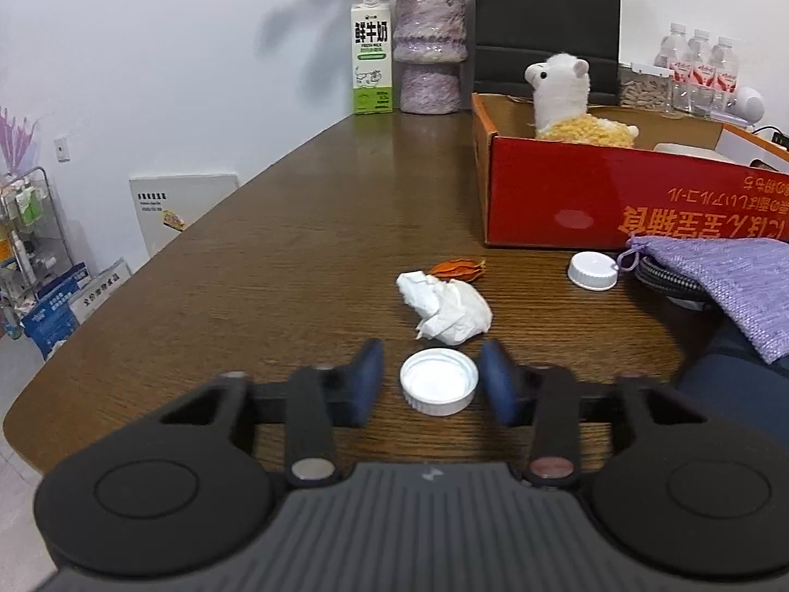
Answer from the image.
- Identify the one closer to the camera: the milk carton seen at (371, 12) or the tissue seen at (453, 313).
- the tissue
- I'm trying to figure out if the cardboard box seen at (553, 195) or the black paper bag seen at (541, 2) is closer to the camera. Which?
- the cardboard box
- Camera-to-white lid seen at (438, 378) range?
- ~153 millimeters
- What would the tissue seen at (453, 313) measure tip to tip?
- ~41 millimeters
